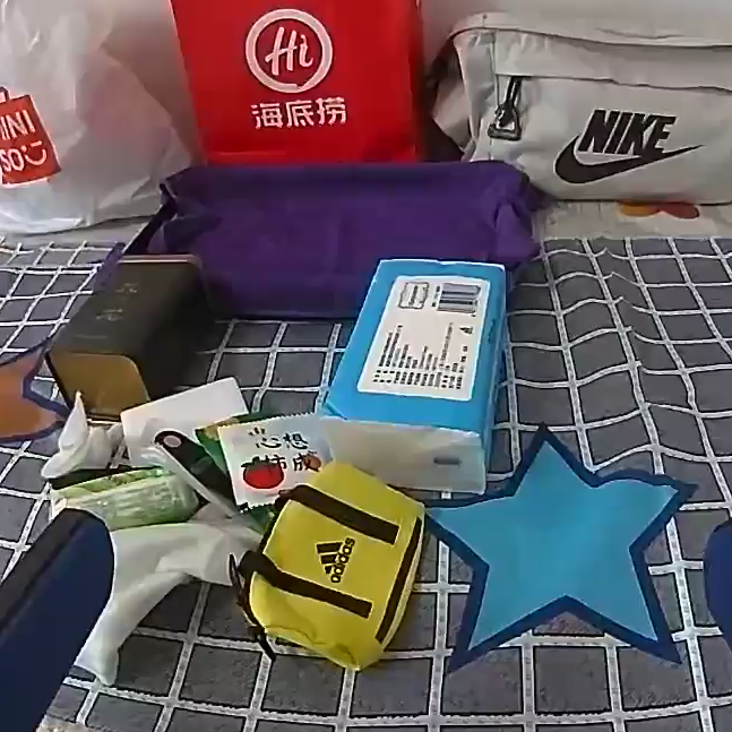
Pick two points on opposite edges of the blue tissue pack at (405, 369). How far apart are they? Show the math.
Actual size ≈ 9.4 cm
Edges: (339, 361), (497, 382)
Size in pixels = sqrt((497 - 339)^2 + (382 - 361)^2) = 159 px
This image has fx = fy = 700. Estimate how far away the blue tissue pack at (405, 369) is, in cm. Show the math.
Distance = focal length * actual size / size in pixels = 700 * 9.4 / 159 = 41.4 cm
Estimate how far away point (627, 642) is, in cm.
30.7
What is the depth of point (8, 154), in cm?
61.7
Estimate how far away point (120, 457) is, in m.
0.42
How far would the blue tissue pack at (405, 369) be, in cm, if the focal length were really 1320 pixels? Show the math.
Distance = focal length * actual size / size in pixels = 1320 * 9.4 / 159 = 78.0 cm
